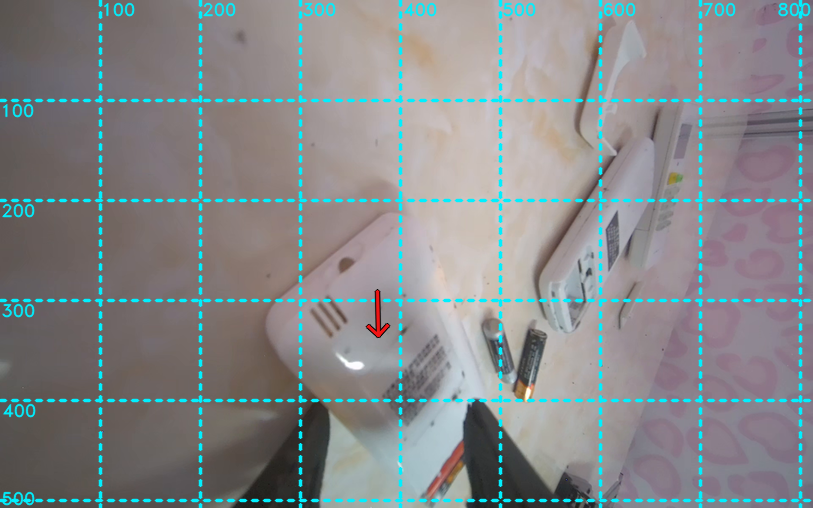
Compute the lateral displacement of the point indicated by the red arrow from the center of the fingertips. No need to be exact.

left by 4 millimetres

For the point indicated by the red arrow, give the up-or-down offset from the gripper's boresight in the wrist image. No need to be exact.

up by 33 millimetres

